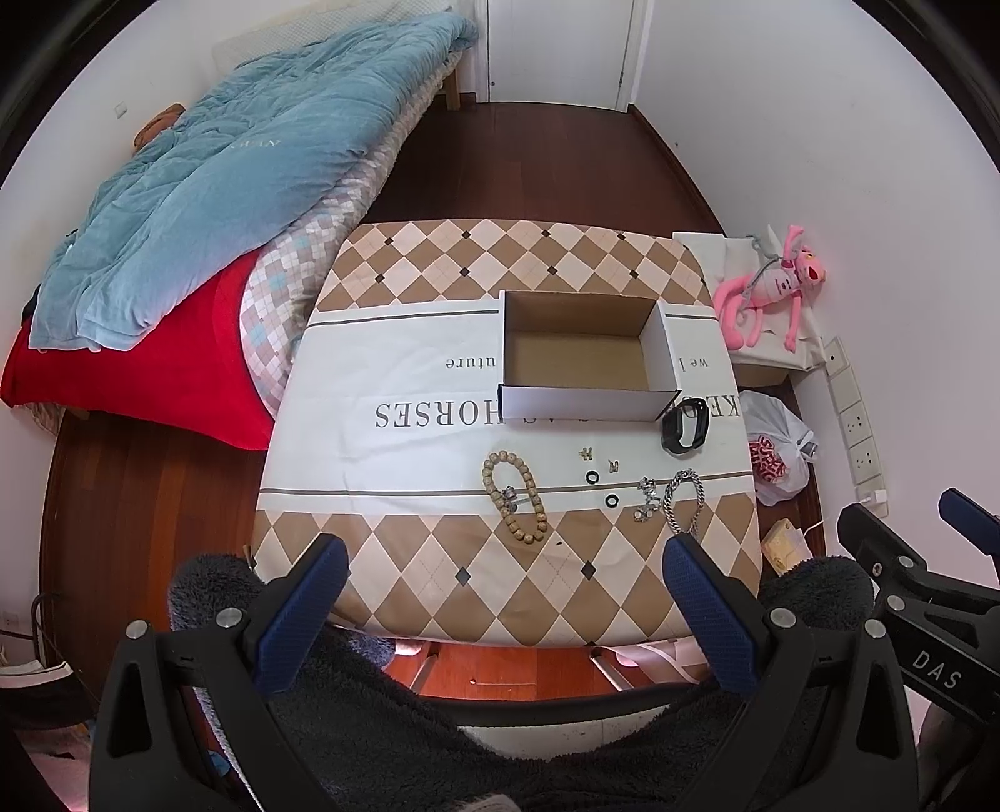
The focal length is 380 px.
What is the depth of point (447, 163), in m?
1.390
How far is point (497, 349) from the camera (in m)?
0.451
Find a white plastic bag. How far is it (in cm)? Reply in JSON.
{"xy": [782, 446], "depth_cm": 68.5}
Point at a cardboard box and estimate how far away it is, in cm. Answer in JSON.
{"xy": [578, 356], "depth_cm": 44.6}
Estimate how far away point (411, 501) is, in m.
0.378
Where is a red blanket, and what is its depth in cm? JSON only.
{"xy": [185, 376], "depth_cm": 49.6}
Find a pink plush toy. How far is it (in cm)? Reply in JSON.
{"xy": [800, 269], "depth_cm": 67.4}
